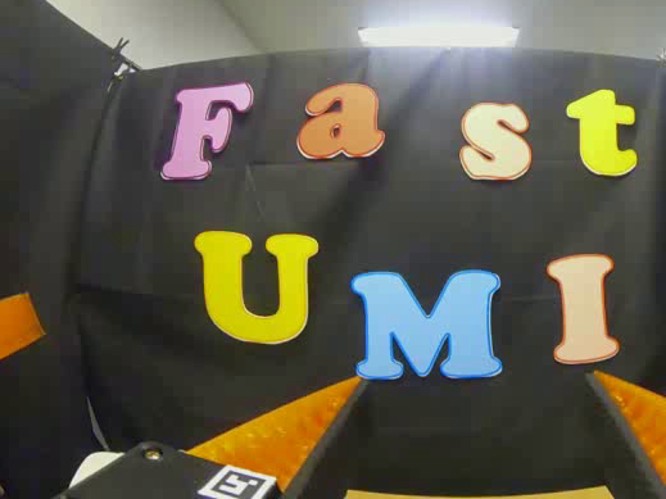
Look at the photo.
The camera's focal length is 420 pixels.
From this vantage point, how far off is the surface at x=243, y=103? 109.4cm
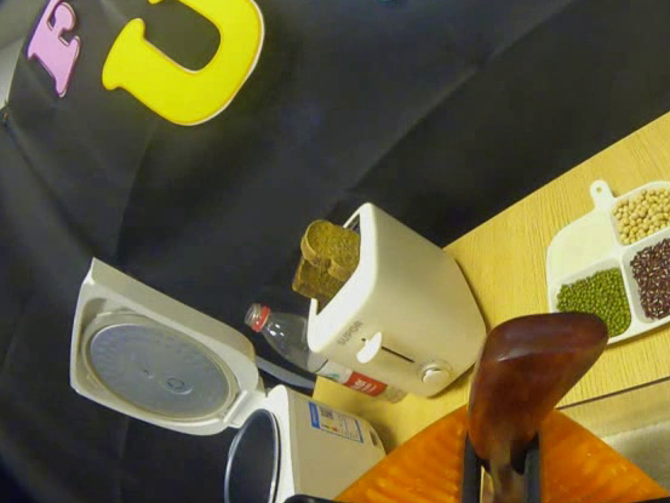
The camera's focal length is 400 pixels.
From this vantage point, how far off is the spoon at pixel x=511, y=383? 7.3cm
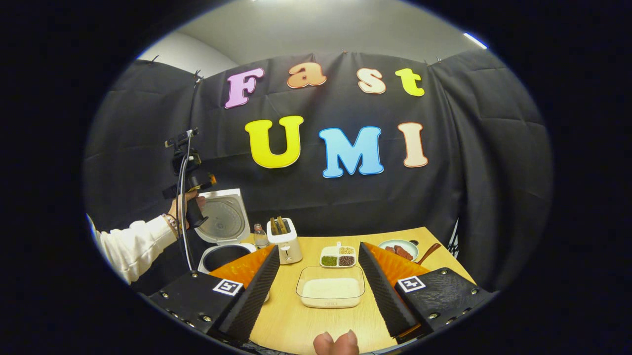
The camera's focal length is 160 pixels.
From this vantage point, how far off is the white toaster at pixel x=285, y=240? 57.3cm
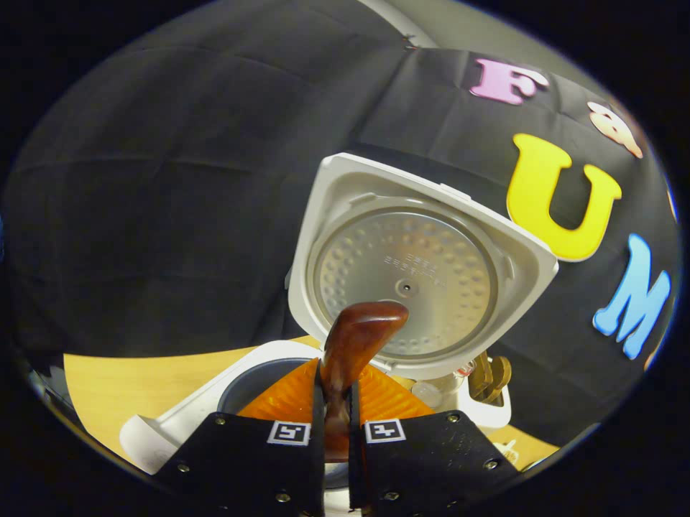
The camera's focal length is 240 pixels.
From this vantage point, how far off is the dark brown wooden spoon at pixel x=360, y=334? 8.2cm
